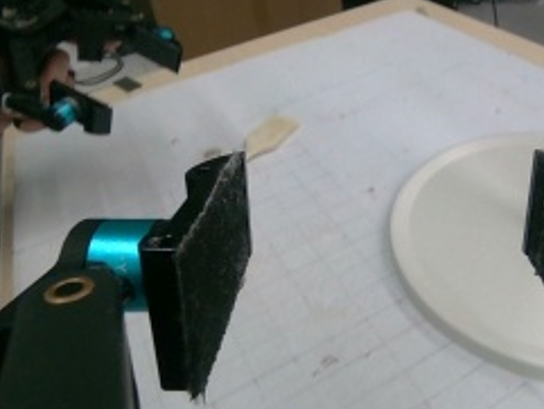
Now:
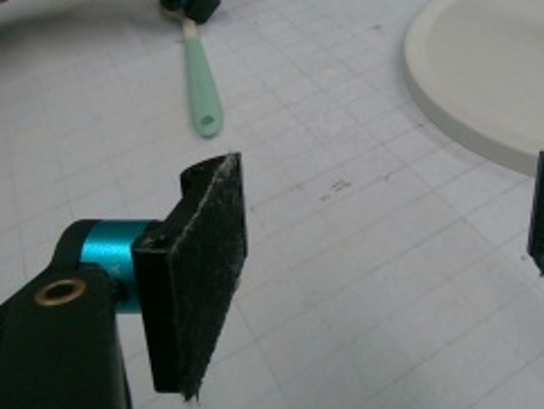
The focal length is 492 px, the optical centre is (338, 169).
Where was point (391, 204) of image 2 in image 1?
[369, 384]
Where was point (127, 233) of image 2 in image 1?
on the gripper
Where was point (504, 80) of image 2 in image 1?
[471, 263]
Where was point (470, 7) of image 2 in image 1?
[449, 178]
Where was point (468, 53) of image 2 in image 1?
[443, 231]
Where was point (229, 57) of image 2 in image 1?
hidden
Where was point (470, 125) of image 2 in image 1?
[438, 311]
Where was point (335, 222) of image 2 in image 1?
[322, 399]
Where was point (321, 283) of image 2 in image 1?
out of view
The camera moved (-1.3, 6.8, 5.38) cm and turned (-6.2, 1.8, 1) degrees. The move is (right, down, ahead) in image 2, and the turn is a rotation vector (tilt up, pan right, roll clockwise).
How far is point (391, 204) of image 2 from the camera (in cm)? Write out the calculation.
In image 1: (369, 384)
Lens distortion: small
Corrected for the turn = (369, 384) rotated by (6.2, -1.8, -1) degrees = (356, 323)
Shift in y = 323 − 204 = 119 px
Pixels from centre = 323 − 169 = 154 px
Depth = (focal length × move down − pixels from centre × move ahead) ÷ shift = (492 × 6.8 − 154 × 5.38) ÷ 119 = (3345.6 − 828.52) ÷ 119 = 2517.08 ÷ 119 = 21.2 cm
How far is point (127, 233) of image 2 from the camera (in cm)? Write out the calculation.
In image 1: it moves with the camera, so can't triangulate
Estimated depth ≈ 7.9 cm
